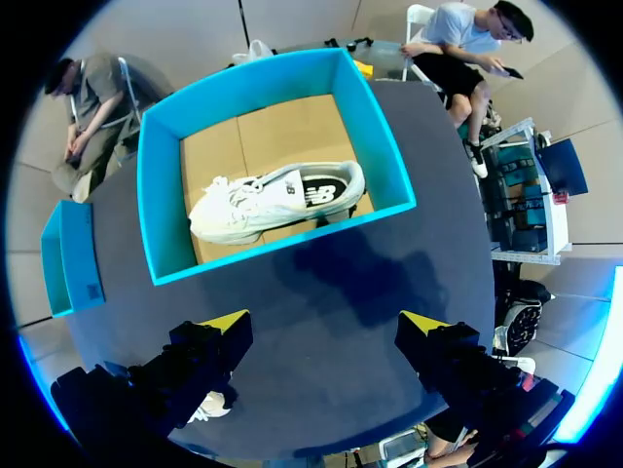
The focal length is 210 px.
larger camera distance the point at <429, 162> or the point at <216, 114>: point at <429, 162>
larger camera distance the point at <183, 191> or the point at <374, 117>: point at <183, 191>
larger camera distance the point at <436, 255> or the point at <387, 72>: point at <387, 72>
